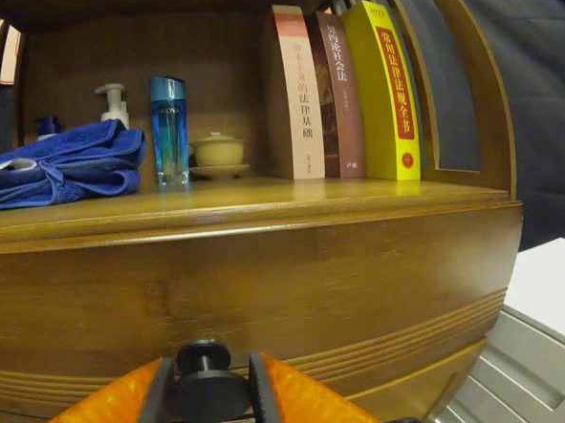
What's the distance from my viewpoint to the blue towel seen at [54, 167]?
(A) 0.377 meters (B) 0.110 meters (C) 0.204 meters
C
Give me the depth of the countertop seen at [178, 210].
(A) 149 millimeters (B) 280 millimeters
A
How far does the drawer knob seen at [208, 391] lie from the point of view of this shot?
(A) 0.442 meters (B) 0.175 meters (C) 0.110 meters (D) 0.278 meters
C
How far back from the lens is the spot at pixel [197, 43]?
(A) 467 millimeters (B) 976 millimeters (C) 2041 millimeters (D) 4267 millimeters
A
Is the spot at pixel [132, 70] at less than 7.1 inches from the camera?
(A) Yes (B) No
B
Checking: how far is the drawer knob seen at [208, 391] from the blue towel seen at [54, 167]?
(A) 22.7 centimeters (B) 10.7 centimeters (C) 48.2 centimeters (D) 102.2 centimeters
A
